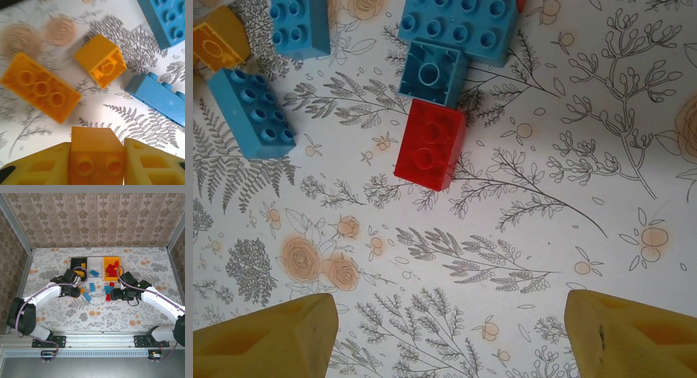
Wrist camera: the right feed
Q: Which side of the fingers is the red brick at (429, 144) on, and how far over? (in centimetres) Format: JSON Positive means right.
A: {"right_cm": -1.1}
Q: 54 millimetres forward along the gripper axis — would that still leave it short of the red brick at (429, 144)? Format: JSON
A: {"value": true}
